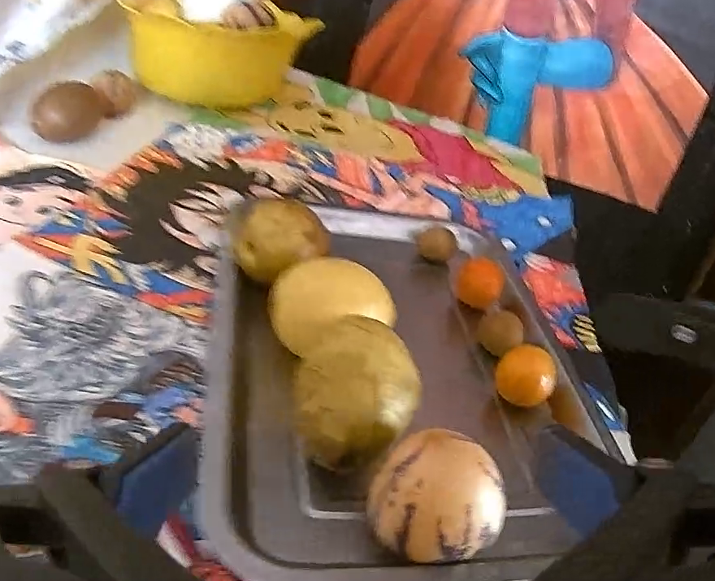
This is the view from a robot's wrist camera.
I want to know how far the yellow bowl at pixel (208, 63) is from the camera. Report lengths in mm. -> Its depth is about 530 millimeters.
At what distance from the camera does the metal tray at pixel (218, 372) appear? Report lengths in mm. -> 271 millimeters from the camera.
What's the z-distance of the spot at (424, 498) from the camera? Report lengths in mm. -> Approximately 203 millimeters.
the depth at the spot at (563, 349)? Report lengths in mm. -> Close to 349 millimeters.
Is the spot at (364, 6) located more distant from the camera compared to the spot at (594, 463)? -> Yes.
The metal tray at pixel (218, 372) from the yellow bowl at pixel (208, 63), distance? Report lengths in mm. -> It comes to 368 millimeters.
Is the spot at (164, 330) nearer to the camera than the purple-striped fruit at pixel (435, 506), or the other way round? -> The purple-striped fruit at pixel (435, 506) is nearer.
